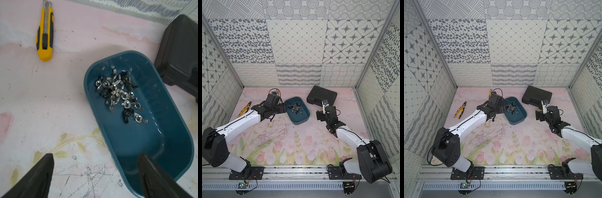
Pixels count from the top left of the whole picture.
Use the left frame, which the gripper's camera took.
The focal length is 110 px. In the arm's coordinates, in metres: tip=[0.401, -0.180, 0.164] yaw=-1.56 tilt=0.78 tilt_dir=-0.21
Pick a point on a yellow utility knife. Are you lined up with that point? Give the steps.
Yellow utility knife: pixel (44, 34)
Spot straight below the gripper: (81, 143)
Gap right in the picture ≈ -0.093 m
Gap up in the picture ≈ 0.226 m
Picture right, in the arm's axes = (cos(yaw), sin(yaw)) = (cos(-1.56), sin(-1.56)) = (0.011, -1.000)
Picture up, in the arm's axes = (-sin(yaw), cos(yaw)) = (1.000, 0.011)
Move = gap right × picture right + gap up × picture up = -0.093 × (0.011, -1.000) + 0.226 × (1.000, 0.011) = (0.225, 0.095) m
Goal = tip + move = (0.401, -0.180) + (0.225, 0.095) = (0.626, -0.085) m
Length of the move = √(0.225² + 0.095²) = 0.244 m
Lined up (within 0.02 m)? 0.244 ≥ 0.02, so no
